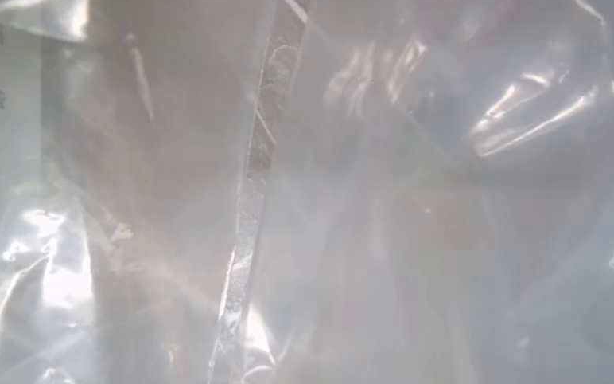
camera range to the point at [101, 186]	164 millimeters
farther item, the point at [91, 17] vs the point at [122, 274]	the point at [122, 274]
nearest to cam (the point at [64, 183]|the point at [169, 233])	the point at [64, 183]
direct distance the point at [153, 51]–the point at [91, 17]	20 millimeters
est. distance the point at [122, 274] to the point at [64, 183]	36 millimeters
